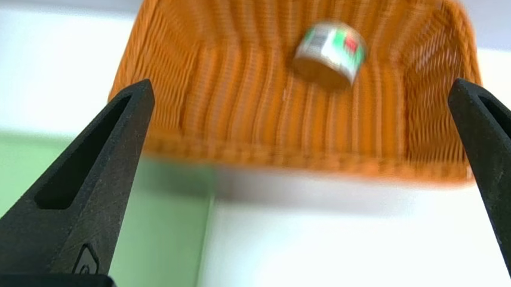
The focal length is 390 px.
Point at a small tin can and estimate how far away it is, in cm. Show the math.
Position in the image: (331, 52)
Edges: (317, 82), (344, 24)
Apparent size = √((344 − 317)² + (82 − 24)²) = 64 px
Real size ≈ 6.2 cm
Depth = focal length × real size / apparent size = 390 × 6.2 / 64 = 37.8 cm
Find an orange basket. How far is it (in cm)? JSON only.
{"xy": [224, 19], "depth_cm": 41.4}
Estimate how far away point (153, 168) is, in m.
0.368
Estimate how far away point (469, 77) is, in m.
0.325
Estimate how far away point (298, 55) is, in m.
0.373
